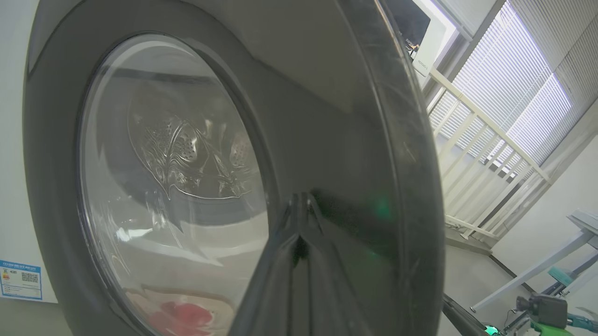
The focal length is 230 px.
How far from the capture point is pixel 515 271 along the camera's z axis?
2.165m

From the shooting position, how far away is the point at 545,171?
6.852 ft

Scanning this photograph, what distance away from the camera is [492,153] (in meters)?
1.934

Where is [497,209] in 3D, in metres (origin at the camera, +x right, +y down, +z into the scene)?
(2.024, 0.476, 2.251)

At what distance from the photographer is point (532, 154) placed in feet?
6.544

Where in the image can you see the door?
(327, 116)

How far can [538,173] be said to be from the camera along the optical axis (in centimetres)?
210.8

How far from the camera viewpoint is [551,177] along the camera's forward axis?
6.914 ft

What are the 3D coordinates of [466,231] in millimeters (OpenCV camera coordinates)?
(1694, 689, 2252)

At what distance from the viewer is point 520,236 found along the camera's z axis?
2.213m

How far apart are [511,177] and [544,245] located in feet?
2.374

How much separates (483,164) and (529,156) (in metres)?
0.491

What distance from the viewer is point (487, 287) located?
1.706 meters

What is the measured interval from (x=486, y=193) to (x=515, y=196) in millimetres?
392
